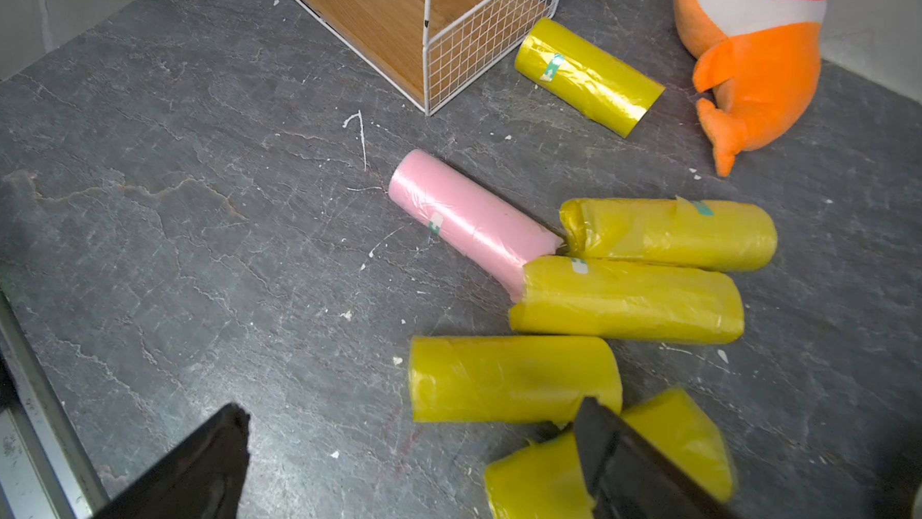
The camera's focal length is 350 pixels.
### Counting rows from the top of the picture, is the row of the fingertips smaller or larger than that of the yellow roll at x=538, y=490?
smaller

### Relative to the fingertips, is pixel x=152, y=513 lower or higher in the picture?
lower

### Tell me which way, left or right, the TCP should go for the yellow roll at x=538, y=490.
right

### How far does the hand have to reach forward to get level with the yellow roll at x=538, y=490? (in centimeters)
5

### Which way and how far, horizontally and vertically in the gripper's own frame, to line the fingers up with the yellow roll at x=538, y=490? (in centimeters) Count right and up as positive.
(7, -13)

